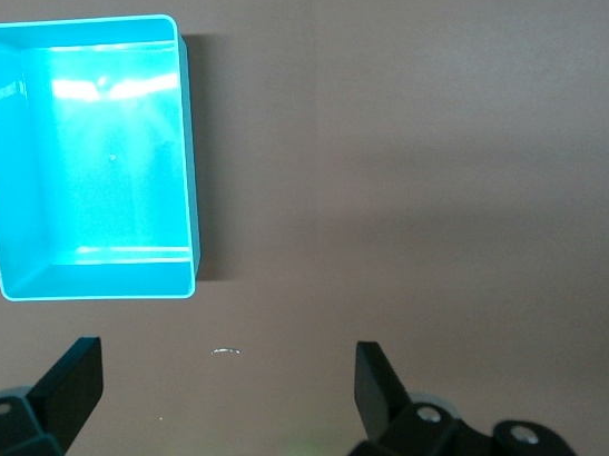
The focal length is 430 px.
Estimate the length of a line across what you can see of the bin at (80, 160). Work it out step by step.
Real size ≈ 32.3 cm
Edges: (71, 20), (88, 298)
Size in the image = √((88 - 71)² + (298 - 20)²) = 279 px
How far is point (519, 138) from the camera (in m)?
0.57
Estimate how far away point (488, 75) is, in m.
0.55
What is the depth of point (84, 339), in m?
0.15
